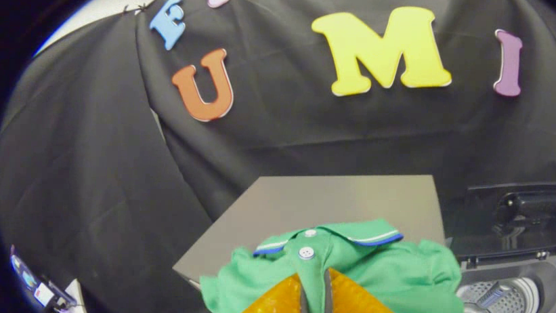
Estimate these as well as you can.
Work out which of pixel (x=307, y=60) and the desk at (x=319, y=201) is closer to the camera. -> the desk at (x=319, y=201)
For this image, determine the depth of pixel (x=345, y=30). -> about 51.0cm
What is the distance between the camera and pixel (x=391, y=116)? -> about 59.4cm
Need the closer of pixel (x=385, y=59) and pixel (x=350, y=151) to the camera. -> pixel (x=385, y=59)
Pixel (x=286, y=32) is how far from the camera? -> about 57.8cm
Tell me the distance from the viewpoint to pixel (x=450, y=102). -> about 48.8cm
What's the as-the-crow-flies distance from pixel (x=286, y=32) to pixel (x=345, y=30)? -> about 17.7cm
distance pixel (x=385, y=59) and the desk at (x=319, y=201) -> about 49.8cm
